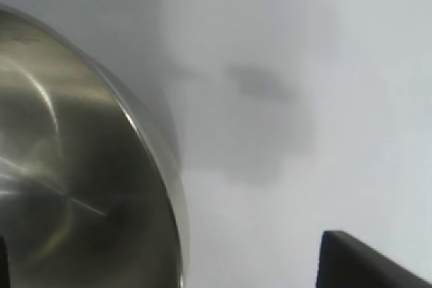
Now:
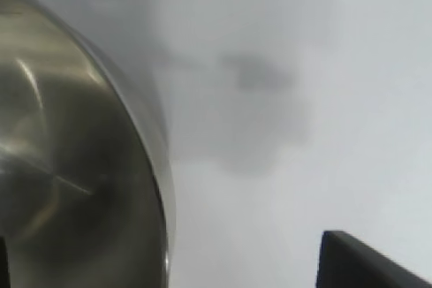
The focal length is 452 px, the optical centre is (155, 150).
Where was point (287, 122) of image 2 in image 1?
[299, 142]
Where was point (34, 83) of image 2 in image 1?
[50, 106]
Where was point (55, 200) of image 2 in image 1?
[69, 222]
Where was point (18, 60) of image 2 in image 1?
[35, 84]
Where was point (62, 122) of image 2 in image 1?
[76, 144]
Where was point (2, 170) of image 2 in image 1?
[17, 192]
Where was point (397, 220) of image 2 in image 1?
[414, 240]
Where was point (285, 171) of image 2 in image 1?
[299, 191]
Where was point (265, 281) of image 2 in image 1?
out of view
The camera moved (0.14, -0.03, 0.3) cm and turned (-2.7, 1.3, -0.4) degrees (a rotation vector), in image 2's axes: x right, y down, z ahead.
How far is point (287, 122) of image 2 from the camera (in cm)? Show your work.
Same point in image 1: (299, 142)
Lens distortion: small
Without the rotation = (299, 142) rotated by (2.7, -1.3, 0.4) degrees = (288, 122)
Disparity in x = 288 − 287 = 1 px, too small to triangulate
Depth ≈ 21.6 cm
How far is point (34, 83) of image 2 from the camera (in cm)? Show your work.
Same point in image 1: (50, 106)
Lens distortion: small
Without the rotation = (50, 106) rotated by (2.7, -1.3, 0.4) degrees = (39, 83)
Disparity in x = 39 − 34 = 5 px, too small to triangulate
Depth ≈ 25.5 cm
